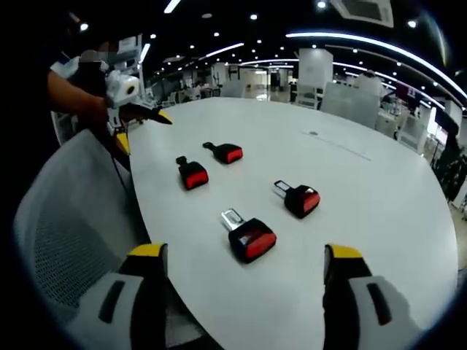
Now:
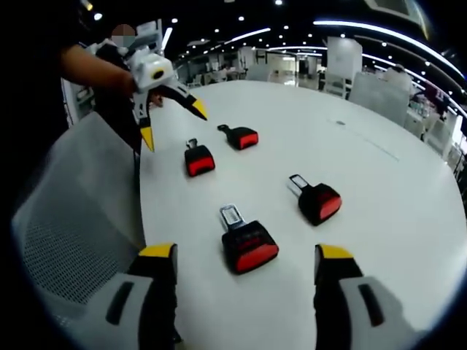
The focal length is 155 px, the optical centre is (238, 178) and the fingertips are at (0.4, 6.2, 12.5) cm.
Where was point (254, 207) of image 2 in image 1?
[247, 209]
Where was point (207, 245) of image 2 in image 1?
[214, 244]
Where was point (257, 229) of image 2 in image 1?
[257, 224]
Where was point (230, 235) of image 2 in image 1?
[235, 231]
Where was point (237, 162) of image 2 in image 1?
[226, 174]
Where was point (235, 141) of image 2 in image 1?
[222, 157]
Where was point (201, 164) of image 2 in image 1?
[196, 178]
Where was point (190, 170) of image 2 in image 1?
[187, 184]
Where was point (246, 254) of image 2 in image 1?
[251, 245]
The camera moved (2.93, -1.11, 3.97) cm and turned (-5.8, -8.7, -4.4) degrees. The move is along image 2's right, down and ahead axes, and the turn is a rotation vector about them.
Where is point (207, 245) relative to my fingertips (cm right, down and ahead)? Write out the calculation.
Match in image 1: (214, 244)
Lens distortion: small
Corrected for the turn = (214, 244) rotated by (5.8, 8.7, 4.4) degrees = (234, 224)
Parallax in x = 234 − 207 = 27 px
Pixels from centre = 234 − 238 = -4 px
Depth = (focal length × move right − pixels from centre × move ahead) / parallax = (155 × 2.93 − (-4) × 3.97) / 27 = (454.15 − (-15.88)) / 27 = 470.03 / 27 = 17.4 cm
Right of the camera ≈ -3.8 cm
Down from the camera ≈ 8.1 cm
Offset = (right, down, depth) − fingertips = (-3.8, 8.1, 17.4) − (0.4, 6.2, 12.5) = (-4.2, 1.9, 4.9) cm
Between the fingers? no
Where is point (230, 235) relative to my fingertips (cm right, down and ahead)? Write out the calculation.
Match in image 1: (235, 231)
Lens distortion: small
Corrected for the turn = (235, 231) rotated by (5.8, 8.7, 4.4) degrees = (255, 215)
Parallax in x = 255 − 230 = 25 px
Pixels from centre = 255 − 238 = 17 px
Depth = (focal length × move right − pixels from centre × move ahead) / parallax = (155 × 2.93 − 17 × 3.97) / 25 = (454.15 − 67.49) / 25 = 386.66 / 25 = 15.5 cm
Right of the camera ≈ -0.8 cm
Down from the camera ≈ 5.9 cm
Offset = (right, down, depth) − fingertips = (-0.8, 5.9, 15.5) − (0.4, 6.2, 12.5) = (-1.2, -0.3, 3.0) cm
Between the fingers? no
